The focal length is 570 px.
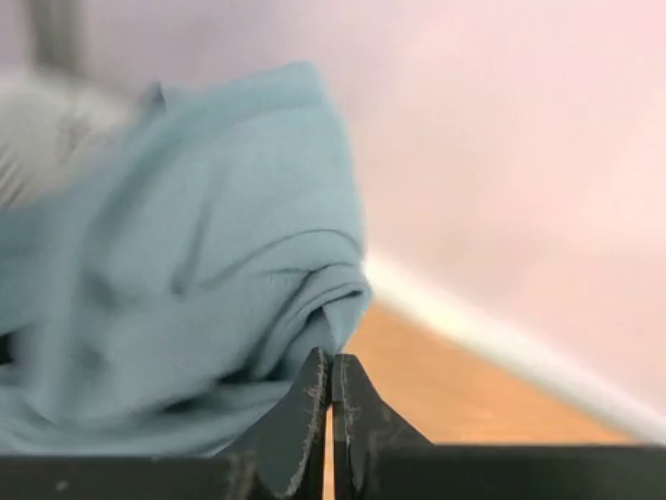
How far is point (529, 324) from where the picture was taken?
0.562 m

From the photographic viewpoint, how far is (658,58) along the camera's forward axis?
285mm

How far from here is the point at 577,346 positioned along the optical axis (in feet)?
1.847

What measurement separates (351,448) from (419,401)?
49.1 cm

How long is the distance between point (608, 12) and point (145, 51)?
1.035 ft

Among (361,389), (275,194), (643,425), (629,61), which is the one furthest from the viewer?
(643,425)

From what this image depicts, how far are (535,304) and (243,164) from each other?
39.4 centimetres

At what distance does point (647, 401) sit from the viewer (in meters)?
0.606

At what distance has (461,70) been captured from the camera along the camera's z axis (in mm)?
338

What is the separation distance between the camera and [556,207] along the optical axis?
0.405 meters

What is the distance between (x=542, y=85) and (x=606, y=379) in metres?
0.404

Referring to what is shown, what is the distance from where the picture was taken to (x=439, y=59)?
33.8cm

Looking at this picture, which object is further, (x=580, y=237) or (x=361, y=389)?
(x=580, y=237)

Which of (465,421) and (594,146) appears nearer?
(594,146)

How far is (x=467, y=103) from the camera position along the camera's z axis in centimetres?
35.7

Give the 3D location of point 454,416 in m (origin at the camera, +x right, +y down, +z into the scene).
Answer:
(0.122, 0.168, 0.556)

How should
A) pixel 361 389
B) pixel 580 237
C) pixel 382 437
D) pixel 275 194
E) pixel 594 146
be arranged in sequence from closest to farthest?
pixel 382 437 < pixel 361 389 < pixel 275 194 < pixel 594 146 < pixel 580 237

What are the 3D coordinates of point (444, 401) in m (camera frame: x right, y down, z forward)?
(0.112, 0.152, 0.559)

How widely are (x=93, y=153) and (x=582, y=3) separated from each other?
36.8cm

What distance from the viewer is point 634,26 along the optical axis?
0.908ft

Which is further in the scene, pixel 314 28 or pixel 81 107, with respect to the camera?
pixel 81 107

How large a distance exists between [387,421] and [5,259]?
39.3 cm

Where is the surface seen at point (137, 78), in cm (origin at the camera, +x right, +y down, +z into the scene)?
(-15.6, -13.6, 46.5)
